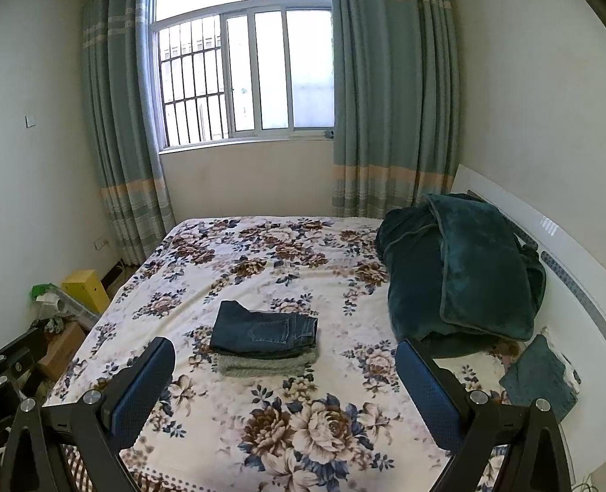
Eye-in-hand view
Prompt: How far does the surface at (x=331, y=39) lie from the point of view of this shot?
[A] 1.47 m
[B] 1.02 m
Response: [A] 1.47 m

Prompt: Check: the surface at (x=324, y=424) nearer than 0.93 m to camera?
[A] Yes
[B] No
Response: [A] Yes

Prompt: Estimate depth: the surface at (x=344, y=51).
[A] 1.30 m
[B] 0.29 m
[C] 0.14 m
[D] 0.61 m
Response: [A] 1.30 m

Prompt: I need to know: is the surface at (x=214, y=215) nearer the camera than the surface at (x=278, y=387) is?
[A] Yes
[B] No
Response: [B] No

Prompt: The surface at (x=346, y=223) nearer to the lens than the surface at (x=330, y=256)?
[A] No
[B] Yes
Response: [A] No

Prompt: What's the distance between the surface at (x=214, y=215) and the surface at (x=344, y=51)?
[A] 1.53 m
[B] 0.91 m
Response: [A] 1.53 m

